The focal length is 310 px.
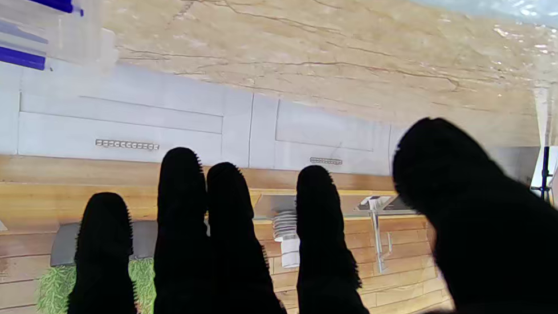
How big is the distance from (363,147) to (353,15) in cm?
45.1

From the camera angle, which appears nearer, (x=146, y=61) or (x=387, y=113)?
(x=146, y=61)

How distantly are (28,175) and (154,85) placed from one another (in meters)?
0.185

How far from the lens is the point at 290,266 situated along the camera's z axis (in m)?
0.513

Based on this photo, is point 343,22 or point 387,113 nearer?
point 343,22

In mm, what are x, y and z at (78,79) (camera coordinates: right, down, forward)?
(-240, -93, 353)

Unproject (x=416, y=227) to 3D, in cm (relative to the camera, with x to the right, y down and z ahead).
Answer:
(30.9, 16.0, 73.4)

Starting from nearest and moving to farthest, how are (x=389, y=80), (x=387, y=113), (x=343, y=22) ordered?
1. (x=343, y=22)
2. (x=389, y=80)
3. (x=387, y=113)

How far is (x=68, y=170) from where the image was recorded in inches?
13.96

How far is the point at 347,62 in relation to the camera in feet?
1.082

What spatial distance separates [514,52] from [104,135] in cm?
43.2

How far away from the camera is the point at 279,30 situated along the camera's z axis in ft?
0.858

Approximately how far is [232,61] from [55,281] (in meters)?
0.328

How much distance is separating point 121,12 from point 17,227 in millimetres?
273

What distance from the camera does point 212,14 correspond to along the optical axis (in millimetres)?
239

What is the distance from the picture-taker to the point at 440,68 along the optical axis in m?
0.327

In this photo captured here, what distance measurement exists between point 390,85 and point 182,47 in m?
0.248

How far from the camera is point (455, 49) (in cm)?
28.4

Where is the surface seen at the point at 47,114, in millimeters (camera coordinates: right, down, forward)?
(-270, -50, 338)

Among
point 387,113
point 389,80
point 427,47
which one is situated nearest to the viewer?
point 427,47

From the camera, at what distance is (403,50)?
0.291 metres

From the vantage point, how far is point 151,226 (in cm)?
40.3

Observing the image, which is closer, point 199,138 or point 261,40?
point 261,40
